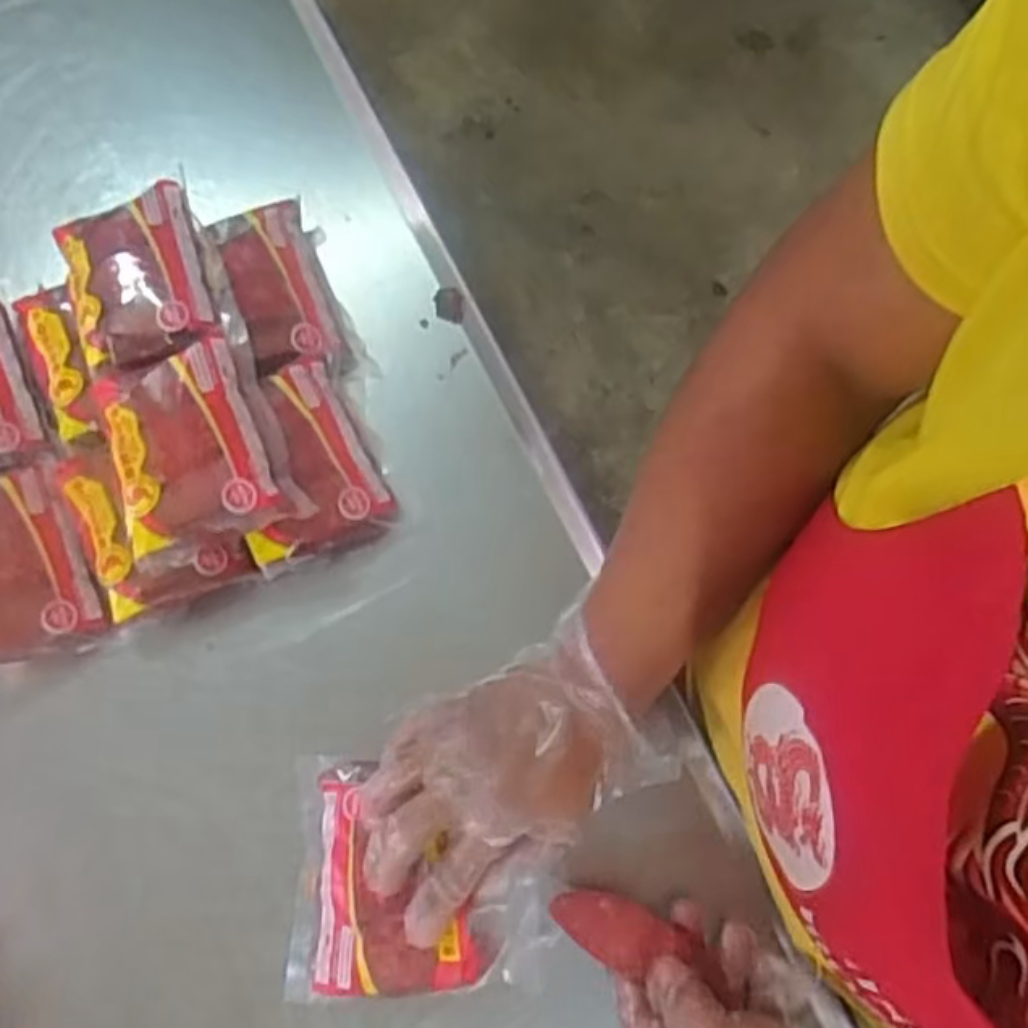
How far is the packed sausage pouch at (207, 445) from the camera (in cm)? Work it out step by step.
Opposite edges: (193, 341), (247, 533)
Real size ≈ 13.1 cm
Apparent size = √((247 - 193)² + (533 - 341)²) = 199 px
Focal length ≈ 980 px
Distance from the camera = focal length × real size / apparent size = 980 × 13.1 / 199 = 64.5 cm
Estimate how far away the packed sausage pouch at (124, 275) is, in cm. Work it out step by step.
Opposite edges: (117, 205), (157, 358)
Real size ≈ 11.1 cm
Apparent size = √((157 - 117)² + (358 - 205)²) = 158 px
Distance from the camera = focal length × real size / apparent size = 980 × 11.1 / 158 = 68.8 cm
